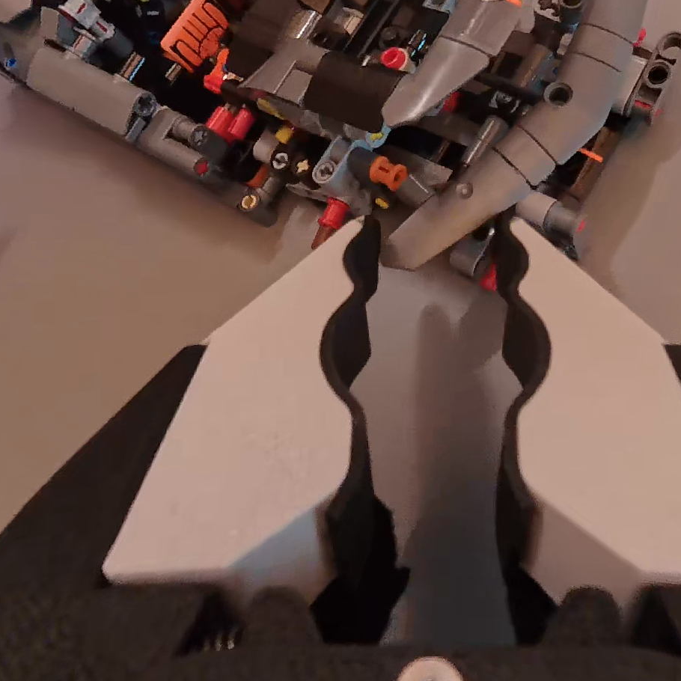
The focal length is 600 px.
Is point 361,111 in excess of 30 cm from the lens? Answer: no
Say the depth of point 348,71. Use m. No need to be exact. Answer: 0.14 m
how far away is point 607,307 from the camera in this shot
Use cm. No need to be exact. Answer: 10 cm
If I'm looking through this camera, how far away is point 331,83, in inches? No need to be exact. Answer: 5 in
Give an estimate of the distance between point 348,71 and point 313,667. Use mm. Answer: 121 mm
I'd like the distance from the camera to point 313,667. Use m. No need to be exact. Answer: 0.06 m
